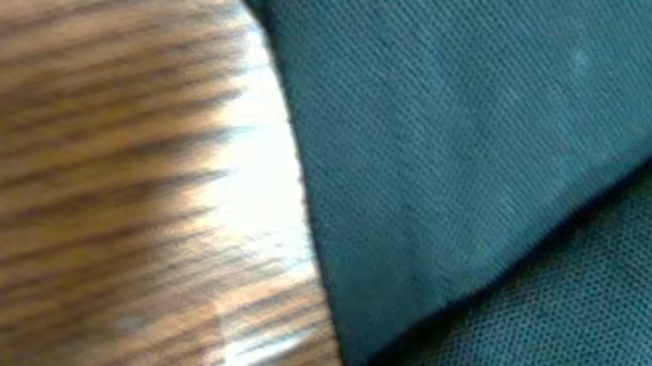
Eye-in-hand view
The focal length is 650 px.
From the viewpoint of this photo, the surface at (530,179) is 0.100 metres away.
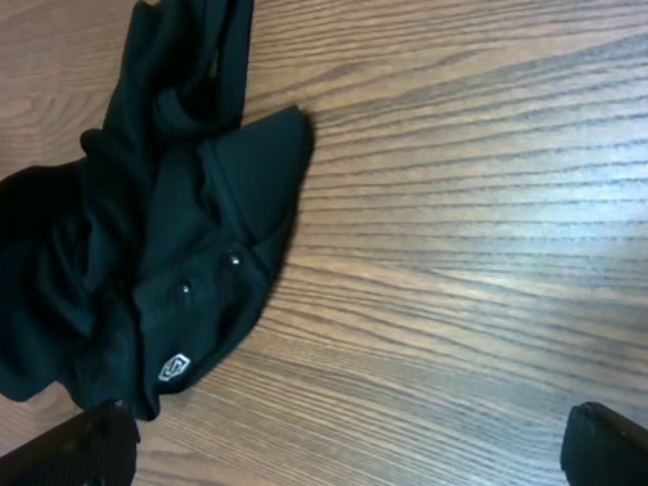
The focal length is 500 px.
From the viewpoint of this photo, the surface at (198,364) is 0.365 metres away.
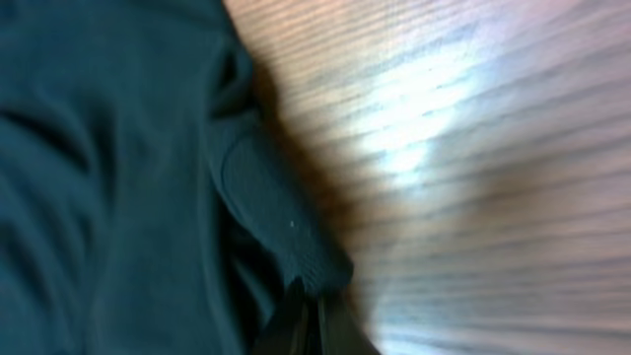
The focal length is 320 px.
From the viewpoint of this photo, the surface at (392,27) is 0.137 metres away.
